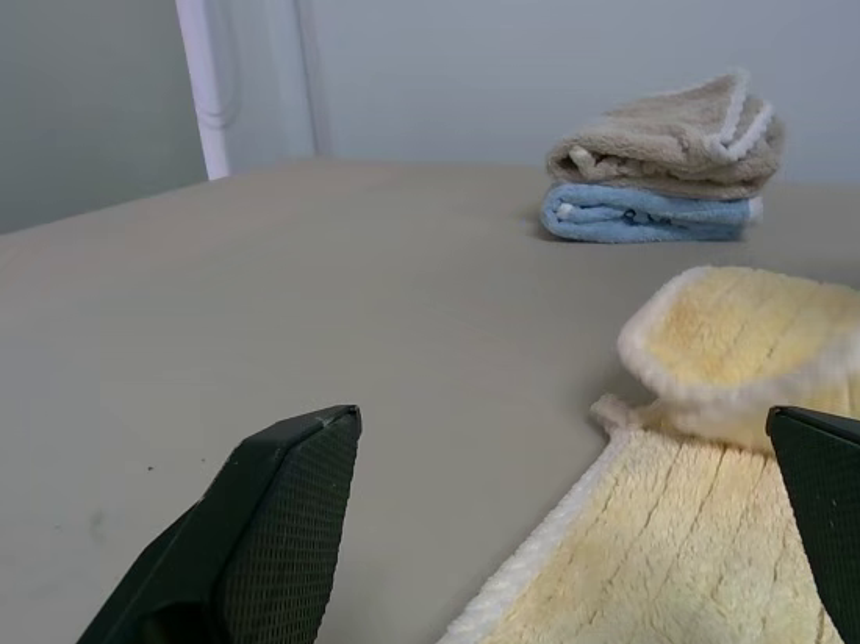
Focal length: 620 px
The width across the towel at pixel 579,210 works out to 35 mm.
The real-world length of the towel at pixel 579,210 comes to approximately 147 mm.
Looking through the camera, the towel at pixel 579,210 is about 462 mm away.
